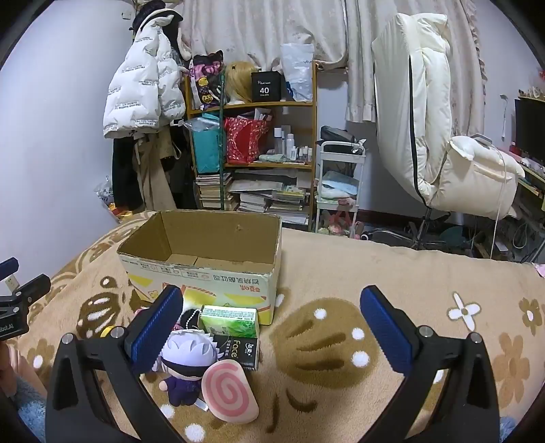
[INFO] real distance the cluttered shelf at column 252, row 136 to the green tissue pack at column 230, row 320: 95.6cm
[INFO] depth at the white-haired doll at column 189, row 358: 18.6cm
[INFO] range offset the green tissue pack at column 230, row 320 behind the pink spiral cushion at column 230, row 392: 8.4cm
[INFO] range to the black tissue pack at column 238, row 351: 23.8cm
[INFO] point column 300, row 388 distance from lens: 20.7cm
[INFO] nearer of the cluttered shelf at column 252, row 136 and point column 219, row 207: The cluttered shelf at column 252, row 136
